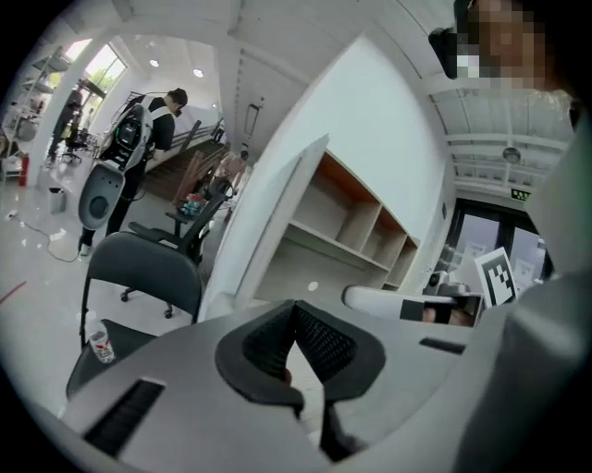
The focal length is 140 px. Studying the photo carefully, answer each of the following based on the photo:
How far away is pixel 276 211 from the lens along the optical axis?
1.315ft

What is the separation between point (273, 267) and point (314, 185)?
13.52 inches

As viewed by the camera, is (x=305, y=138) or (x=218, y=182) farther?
(x=218, y=182)

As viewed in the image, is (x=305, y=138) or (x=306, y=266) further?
(x=306, y=266)

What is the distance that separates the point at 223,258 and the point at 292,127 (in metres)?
0.507

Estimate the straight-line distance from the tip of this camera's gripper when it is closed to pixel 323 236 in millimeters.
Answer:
307

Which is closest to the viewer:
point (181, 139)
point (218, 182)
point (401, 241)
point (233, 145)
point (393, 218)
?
point (393, 218)

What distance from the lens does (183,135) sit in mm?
2960

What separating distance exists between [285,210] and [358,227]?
1.060 feet

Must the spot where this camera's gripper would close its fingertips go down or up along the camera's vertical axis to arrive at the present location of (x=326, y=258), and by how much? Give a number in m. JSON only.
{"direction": "down", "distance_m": 0.051}

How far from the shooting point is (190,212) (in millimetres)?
2204

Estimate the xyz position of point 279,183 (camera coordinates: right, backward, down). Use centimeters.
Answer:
(-5.1, -43.4, -16.7)

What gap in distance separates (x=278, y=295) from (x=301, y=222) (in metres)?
0.321

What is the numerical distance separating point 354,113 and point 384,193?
41.8 cm

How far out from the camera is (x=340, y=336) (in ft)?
0.172

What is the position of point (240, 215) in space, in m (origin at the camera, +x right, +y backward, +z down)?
(-0.175, -0.427, -0.061)

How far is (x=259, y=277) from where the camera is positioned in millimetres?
352

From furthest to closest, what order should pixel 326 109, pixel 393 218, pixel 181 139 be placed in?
pixel 181 139, pixel 393 218, pixel 326 109

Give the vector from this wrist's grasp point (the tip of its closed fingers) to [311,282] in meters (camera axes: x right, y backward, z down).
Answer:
(0.063, -0.499, 0.163)

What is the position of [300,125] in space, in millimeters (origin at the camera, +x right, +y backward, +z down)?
(16, -406, -378)

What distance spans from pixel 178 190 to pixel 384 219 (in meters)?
3.845

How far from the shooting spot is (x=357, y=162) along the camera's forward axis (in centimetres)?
53.2

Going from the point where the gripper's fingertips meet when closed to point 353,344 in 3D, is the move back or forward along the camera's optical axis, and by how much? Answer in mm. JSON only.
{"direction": "back", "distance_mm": 65}

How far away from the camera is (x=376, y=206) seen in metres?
0.475

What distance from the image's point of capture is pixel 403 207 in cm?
75.5

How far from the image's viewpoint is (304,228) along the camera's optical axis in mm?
372
